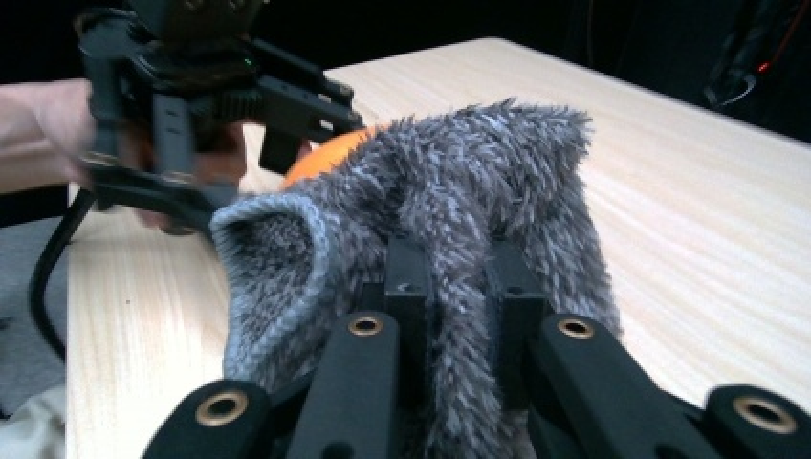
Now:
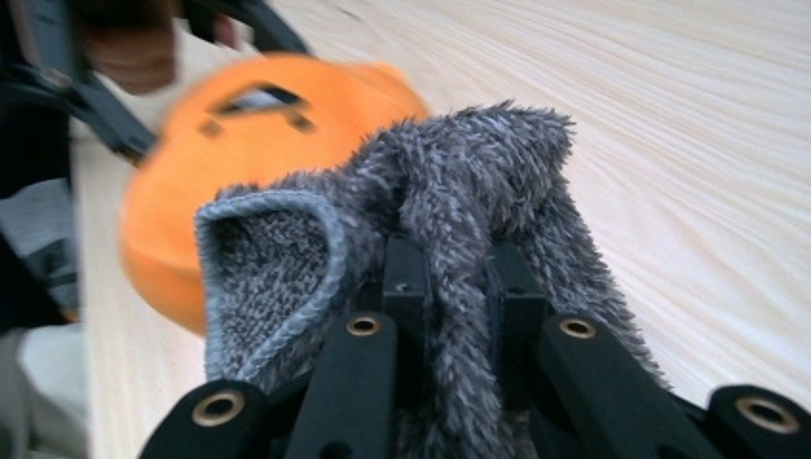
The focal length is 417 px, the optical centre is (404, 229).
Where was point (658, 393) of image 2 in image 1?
on the gripper
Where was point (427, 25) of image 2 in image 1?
hidden
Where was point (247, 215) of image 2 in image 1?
moved
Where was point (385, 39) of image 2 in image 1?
hidden
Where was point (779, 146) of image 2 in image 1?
[752, 329]
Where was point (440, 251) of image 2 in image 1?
moved
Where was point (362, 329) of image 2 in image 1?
on the gripper
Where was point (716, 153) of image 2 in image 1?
[700, 329]
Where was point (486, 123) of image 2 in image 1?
moved
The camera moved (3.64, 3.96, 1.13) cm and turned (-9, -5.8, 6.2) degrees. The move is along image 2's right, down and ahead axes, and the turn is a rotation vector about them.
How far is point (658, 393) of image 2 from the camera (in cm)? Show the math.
In image 1: it moves with the camera, so can't triangulate
Estimated depth ≈ 5.4 cm
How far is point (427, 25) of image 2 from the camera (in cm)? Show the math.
In image 1: hidden, so can't triangulate
Estimated depth ≈ 36.2 cm
